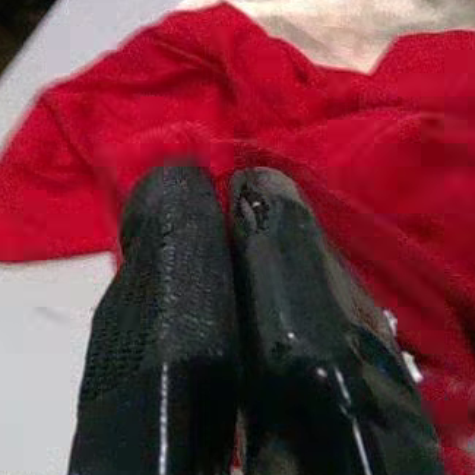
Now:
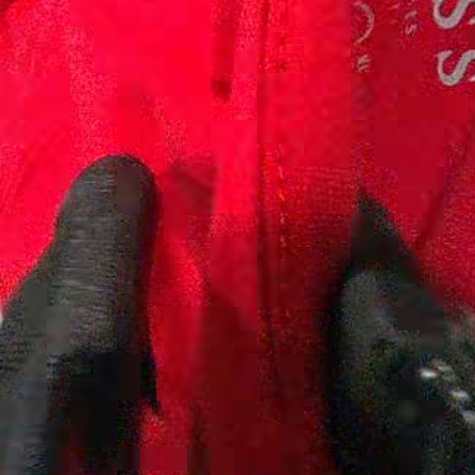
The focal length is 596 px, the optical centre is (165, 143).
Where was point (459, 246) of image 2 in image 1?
out of view
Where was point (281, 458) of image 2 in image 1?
out of view
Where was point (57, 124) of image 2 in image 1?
out of view
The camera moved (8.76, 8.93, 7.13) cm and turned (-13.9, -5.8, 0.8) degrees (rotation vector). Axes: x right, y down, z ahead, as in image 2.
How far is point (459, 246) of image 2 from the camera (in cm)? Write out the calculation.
Same point in image 1: out of view, so can't triangulate
Estimated depth ≈ 10.4 cm
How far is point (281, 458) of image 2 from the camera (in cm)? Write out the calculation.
Same point in image 1: out of view, so can't triangulate
Estimated depth ≈ 6.6 cm
